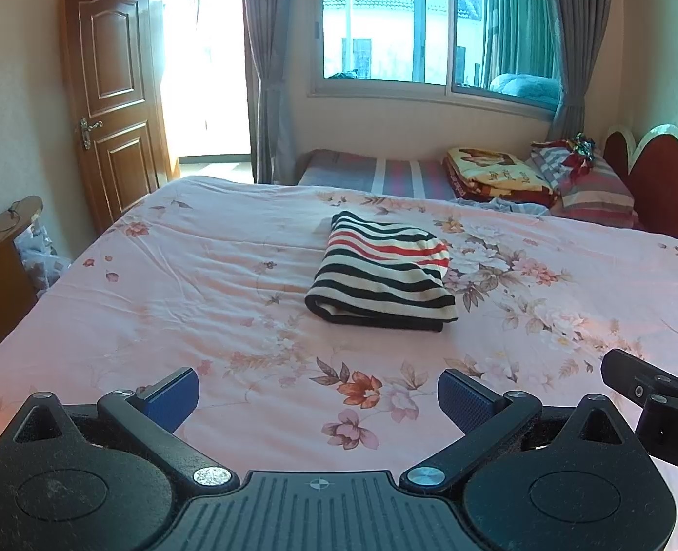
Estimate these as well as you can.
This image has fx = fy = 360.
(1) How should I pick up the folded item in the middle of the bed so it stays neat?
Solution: Slide a grip under the whole folded stack and lift it level so the layers don't come undone.
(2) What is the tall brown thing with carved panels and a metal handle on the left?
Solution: An open wooden door
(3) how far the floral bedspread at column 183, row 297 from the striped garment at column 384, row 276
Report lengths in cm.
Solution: 32.5
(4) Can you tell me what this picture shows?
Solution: A gripper reaches over a bed with a pink floral cover and a folded striped knit on it, in a bedroom with an open door, a curtained window and more bedding at the back.
